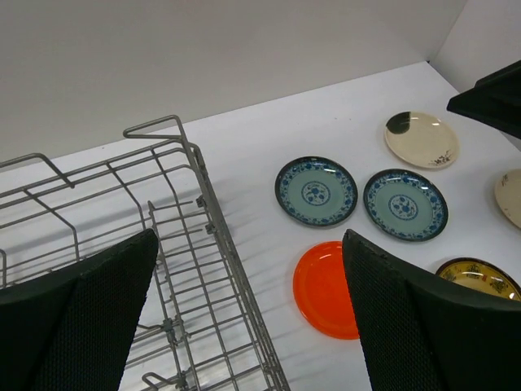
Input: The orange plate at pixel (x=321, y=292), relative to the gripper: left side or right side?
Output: Right, that's it.
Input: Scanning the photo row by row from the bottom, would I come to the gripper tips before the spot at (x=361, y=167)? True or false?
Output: True.
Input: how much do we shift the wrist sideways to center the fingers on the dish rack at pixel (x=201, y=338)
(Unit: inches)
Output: About 3.2 inches to the left.
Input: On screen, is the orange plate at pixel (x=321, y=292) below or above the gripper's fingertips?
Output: In the shot, the orange plate at pixel (x=321, y=292) is below the gripper's fingertips.
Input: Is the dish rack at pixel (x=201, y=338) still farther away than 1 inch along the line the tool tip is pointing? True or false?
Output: True.
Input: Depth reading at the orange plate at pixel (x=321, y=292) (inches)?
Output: It's 19.4 inches away.
